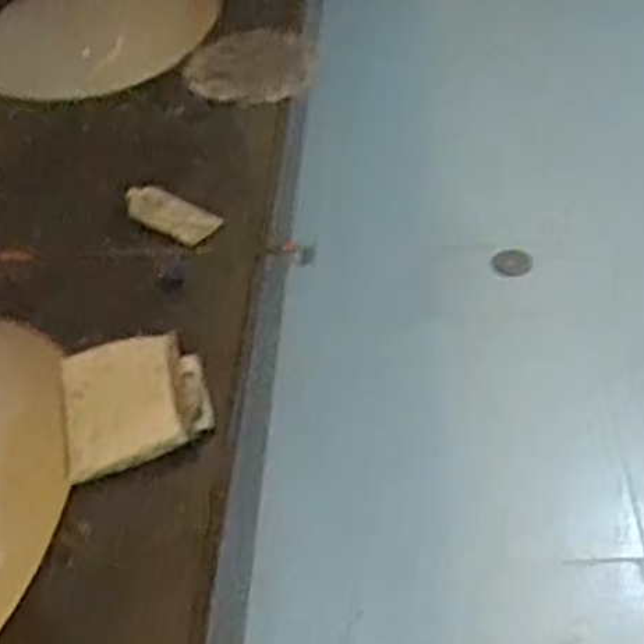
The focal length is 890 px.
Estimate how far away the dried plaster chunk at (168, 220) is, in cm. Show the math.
Endpoints: (126, 191), (213, 233)
Real size ≈ 9.4 cm
Apparent size = √((213 - 126)² + (233 - 191)²) = 97 px
Depth = focal length × real size / apparent size = 890 × 9.4 / 97 = 86.2 cm
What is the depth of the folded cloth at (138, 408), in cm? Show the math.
Endpoints: (65, 422), (205, 379)
Real size ≈ 11.4 cm
Apparent size = √((205 - 65)² + (422 - 379)²) = 146 px
Depth = focal length × real size / apparent size = 890 × 11.4 / 146 = 69.5 cm
